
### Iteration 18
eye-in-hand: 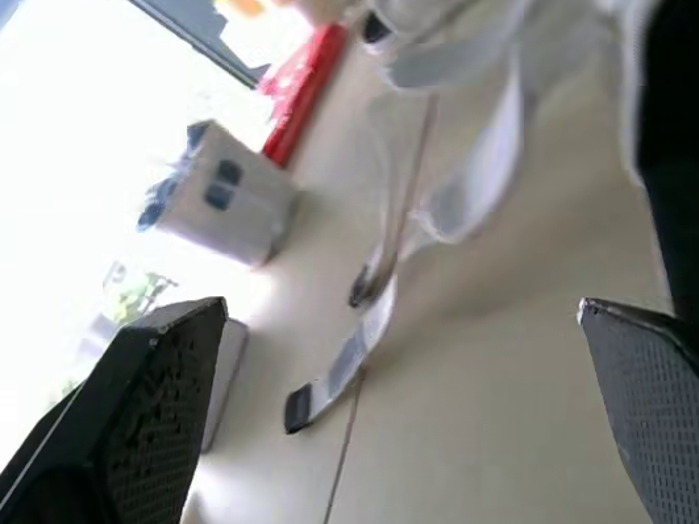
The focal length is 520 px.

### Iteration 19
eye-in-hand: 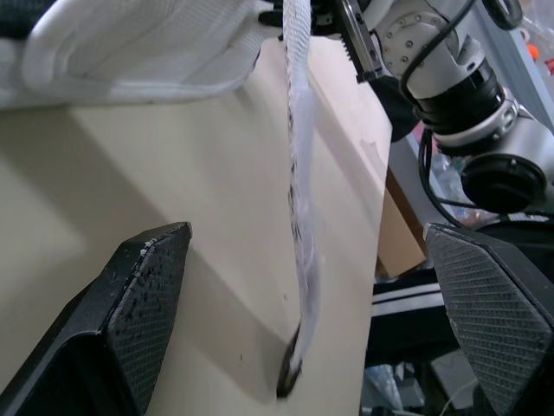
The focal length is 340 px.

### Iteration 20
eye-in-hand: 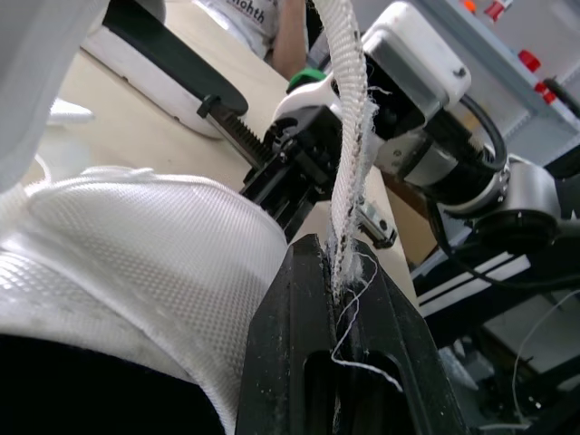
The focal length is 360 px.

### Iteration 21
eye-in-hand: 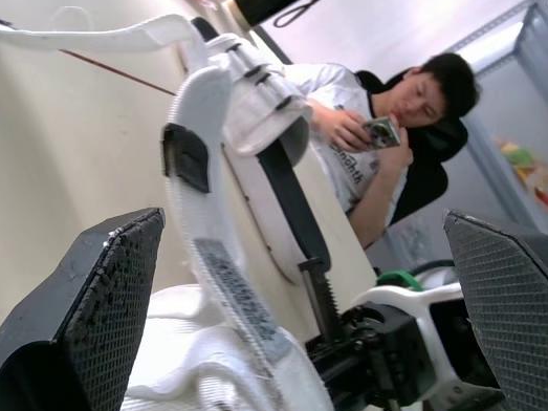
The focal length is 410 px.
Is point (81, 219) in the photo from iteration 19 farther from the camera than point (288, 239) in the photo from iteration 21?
No.

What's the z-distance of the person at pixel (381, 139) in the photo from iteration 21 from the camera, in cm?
93.1 cm.

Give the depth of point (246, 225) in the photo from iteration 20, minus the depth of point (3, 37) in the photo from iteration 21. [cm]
-5.0 cm.

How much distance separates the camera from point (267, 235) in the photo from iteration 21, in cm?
33.5 cm.

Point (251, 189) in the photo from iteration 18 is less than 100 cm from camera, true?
Yes.

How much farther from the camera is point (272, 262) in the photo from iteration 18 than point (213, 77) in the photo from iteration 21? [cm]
36.9 cm.

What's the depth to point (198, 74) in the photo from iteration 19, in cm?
14.3 cm.

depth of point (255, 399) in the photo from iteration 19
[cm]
10.4 cm.

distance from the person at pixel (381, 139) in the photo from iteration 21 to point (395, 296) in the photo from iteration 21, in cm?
74.2 cm.

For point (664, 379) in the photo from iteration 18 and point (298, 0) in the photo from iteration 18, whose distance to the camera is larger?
Point (298, 0) in the photo from iteration 18.

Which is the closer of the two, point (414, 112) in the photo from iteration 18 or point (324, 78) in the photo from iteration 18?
Point (414, 112) in the photo from iteration 18.

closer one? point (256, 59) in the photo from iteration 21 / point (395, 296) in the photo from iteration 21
Point (395, 296) in the photo from iteration 21.

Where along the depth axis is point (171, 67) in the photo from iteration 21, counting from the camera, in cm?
33.3 cm.

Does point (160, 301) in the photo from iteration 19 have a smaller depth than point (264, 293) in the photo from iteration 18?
Yes.

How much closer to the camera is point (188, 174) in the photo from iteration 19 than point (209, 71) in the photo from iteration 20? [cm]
19.0 cm.

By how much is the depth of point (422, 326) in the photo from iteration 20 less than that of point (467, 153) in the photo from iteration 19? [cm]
20.3 cm.

